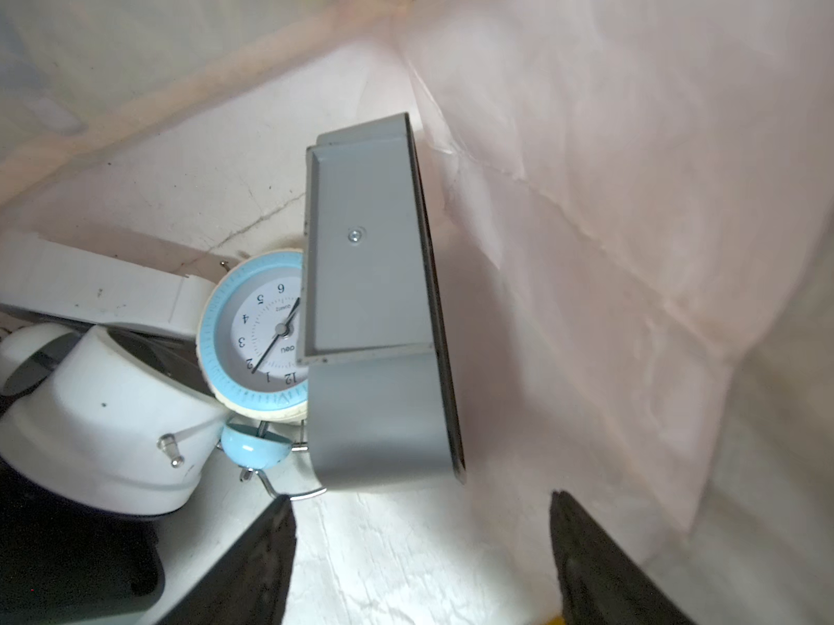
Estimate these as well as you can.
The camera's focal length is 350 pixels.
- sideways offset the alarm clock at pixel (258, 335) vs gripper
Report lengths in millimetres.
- 82 millimetres to the left
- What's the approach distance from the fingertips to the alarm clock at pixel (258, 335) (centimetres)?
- approximately 9.0 centimetres
